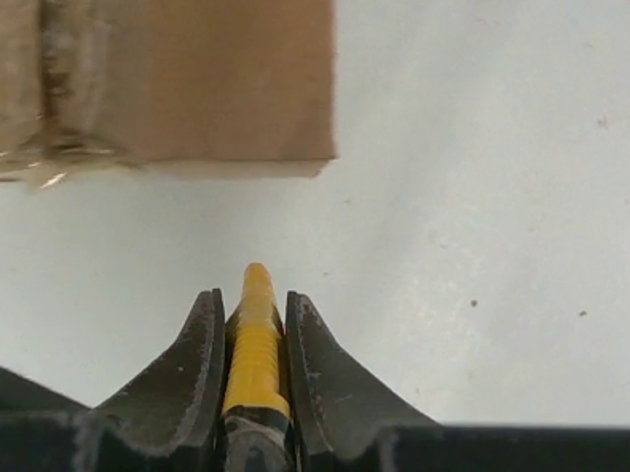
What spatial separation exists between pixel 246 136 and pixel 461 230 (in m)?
0.138

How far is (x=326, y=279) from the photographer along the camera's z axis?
0.916 ft

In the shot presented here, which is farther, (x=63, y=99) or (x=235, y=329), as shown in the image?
(x=63, y=99)

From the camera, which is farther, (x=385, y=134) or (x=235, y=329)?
(x=385, y=134)

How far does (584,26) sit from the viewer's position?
0.277 m

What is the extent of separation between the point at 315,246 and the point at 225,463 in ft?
0.652

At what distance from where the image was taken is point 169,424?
0.074 metres

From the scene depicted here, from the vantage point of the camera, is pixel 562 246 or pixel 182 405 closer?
pixel 182 405

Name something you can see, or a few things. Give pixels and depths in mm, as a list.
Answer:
- yellow-black utility knife [257, 346]: 111 mm

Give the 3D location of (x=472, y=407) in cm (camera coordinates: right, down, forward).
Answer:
(7.0, 7.7, 28.3)

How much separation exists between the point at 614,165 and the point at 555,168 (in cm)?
2.5

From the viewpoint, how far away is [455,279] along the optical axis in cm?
28.1

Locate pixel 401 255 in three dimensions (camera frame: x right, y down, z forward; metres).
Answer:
(0.037, 0.009, 0.279)

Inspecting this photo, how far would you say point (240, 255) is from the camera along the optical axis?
27.8cm

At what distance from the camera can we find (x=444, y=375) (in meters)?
0.283

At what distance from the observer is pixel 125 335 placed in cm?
27.9

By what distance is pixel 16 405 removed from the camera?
279 millimetres

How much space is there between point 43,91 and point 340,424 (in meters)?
0.140
